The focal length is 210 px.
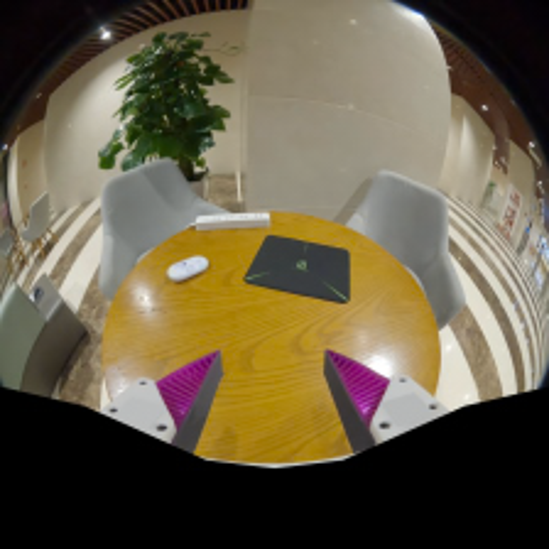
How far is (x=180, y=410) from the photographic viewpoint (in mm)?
79

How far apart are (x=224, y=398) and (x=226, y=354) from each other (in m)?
0.084

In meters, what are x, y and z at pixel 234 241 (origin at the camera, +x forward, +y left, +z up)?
(0.605, 0.117, 0.093)

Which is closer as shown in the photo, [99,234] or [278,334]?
[278,334]

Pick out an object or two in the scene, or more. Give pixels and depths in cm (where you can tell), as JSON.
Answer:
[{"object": "round wooden table", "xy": [246, 344], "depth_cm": 37.9}, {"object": "leafy plant", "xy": [172, 94]}]

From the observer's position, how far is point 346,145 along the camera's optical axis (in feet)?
3.106

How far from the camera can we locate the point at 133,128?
102.7 cm

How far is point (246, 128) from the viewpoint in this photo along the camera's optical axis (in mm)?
833

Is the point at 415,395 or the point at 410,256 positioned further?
the point at 410,256

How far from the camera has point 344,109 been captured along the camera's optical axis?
793mm

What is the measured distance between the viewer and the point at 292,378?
1.100 ft

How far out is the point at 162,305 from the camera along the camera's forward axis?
426 millimetres

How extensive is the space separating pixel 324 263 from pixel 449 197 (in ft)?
15.225

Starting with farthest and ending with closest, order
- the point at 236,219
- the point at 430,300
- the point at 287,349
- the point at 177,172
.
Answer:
the point at 177,172, the point at 430,300, the point at 236,219, the point at 287,349

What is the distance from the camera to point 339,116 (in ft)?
2.700

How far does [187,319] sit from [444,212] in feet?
4.383

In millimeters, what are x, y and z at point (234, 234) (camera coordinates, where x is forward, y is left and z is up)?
(631, 123, 119)

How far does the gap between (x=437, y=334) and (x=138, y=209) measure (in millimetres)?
1359
